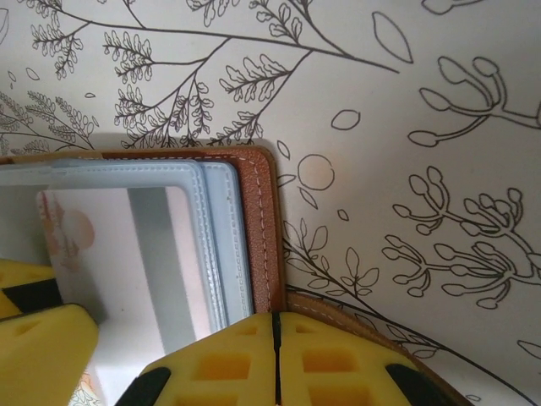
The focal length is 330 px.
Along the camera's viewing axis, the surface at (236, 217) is 8.5 cm out.
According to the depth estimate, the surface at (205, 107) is 8.5 cm from the camera.
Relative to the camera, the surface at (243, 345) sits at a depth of 7.2 cm.
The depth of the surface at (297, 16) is 6.7 cm.
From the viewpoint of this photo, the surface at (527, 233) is 6.1 cm away.
